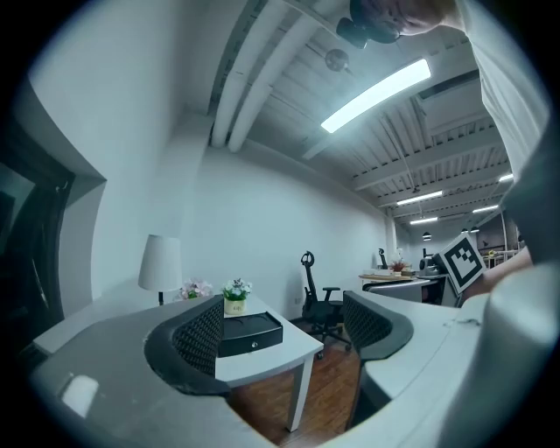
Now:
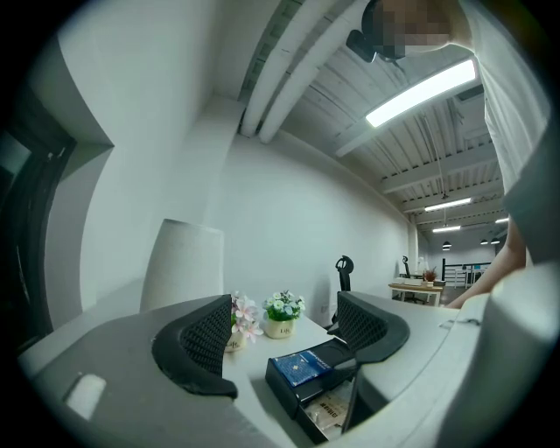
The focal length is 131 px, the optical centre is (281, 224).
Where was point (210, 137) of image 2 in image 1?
[183, 154]
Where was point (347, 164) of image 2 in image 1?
[316, 166]
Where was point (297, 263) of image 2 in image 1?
[267, 260]
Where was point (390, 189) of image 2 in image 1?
[362, 186]
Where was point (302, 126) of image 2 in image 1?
[270, 133]
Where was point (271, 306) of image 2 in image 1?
[224, 289]
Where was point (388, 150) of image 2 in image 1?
[356, 149]
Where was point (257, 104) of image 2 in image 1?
[223, 120]
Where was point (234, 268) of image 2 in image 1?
[211, 266]
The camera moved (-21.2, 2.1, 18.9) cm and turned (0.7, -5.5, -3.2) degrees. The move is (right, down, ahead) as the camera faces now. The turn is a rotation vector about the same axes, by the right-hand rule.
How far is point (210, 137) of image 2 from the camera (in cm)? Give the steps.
Match in image 1: (183, 154)
Lens distortion: too large to triangulate
Estimated depth: about 96.5 cm
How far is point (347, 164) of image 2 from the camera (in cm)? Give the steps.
Match in image 1: (316, 166)
Lens distortion: too large to triangulate
Estimated depth: about 194.7 cm
